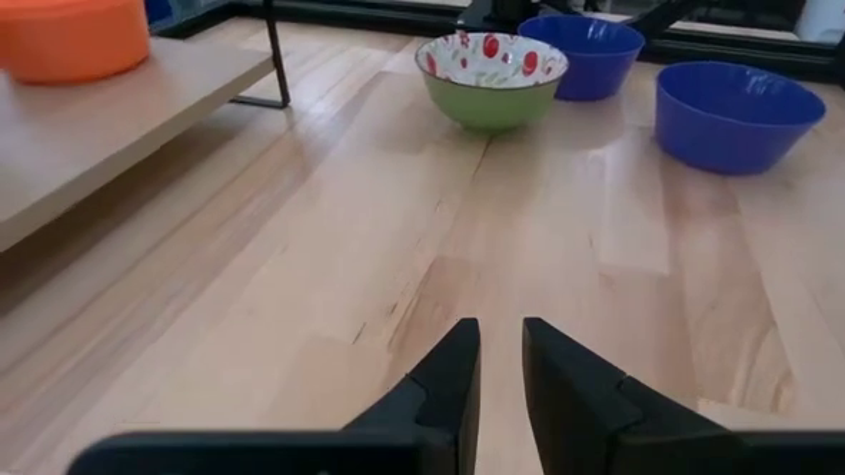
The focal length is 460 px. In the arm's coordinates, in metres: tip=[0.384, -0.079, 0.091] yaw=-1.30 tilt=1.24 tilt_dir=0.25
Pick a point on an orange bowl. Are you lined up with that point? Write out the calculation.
Orange bowl: pixel (72, 40)
Going straight down, the gripper lands: below the image
Error right in the image ≈ -0.271 m
Error up in the image ≈ 0.257 m
Image right, in the arm's axes = (cos(yaw), sin(yaw)) = (cos(-1.30), sin(-1.30)) = (0.267, -0.964)
Image up, in the arm's axes = (-sin(yaw), cos(yaw)) = (0.964, 0.267)
Move = error right × image right + error up × image up = -0.271 × (0.267, -0.964) + 0.257 × (0.964, 0.267) = (0.175, 0.330) m
Target = tip + move = (0.384, -0.079) + (0.175, 0.330) = (0.559, 0.251) m
Length of the move = √(0.175² + 0.330²) = 0.374 m
Lined up (within 0.02 m)? 0.374 ≥ 0.02, so no
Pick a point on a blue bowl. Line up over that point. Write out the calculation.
Blue bowl: pixel (712, 93)
Going straight down, the gripper lands: below the image
Error right in the image ≈ 0.215 m
Error up in the image ≈ 0.340 m
Image right, in the arm's axes = (cos(yaw), sin(yaw)) = (cos(-1.30), sin(-1.30)) = (0.267, -0.964)
Image up, in the arm's axes = (-sin(yaw), cos(yaw)) = (0.964, 0.267)
Move = error right × image right + error up × image up = 0.215 × (0.267, -0.964) + 0.340 × (0.964, 0.267) = (0.385, -0.116) m
Target = tip + move = (0.384, -0.079) + (0.385, -0.116) = (0.769, -0.195) m
Length of the move = √(0.385² + (-0.116)²) = 0.402 m
Lined up already (within 0.02 m)? 0.402 ≥ 0.02, so no
